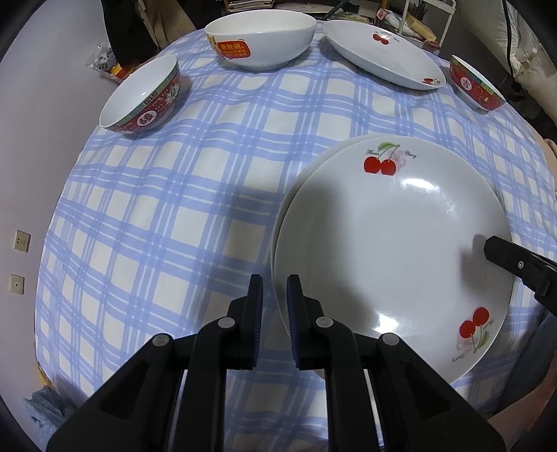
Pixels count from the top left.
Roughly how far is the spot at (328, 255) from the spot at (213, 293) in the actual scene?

~0.088 m

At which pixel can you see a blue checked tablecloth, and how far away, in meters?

(156, 226), 0.166 m

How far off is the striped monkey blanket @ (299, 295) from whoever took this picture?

no striped monkey blanket in this image

